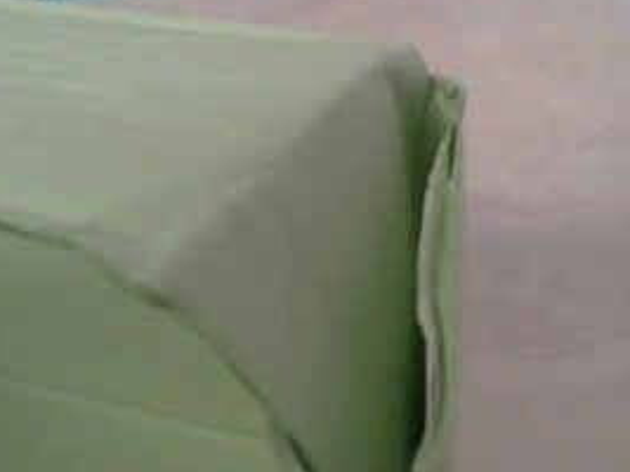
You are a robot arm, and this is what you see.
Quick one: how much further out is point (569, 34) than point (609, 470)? ~15.5 centimetres
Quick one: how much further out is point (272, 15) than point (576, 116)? ~12.4 centimetres
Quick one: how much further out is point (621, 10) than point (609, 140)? ~5.8 centimetres
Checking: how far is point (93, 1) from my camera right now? ~58.6 centimetres
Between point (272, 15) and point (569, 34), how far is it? ~16.1 centimetres
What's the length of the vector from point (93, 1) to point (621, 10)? ~32.5 centimetres
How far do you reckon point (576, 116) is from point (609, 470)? ~16.4 centimetres
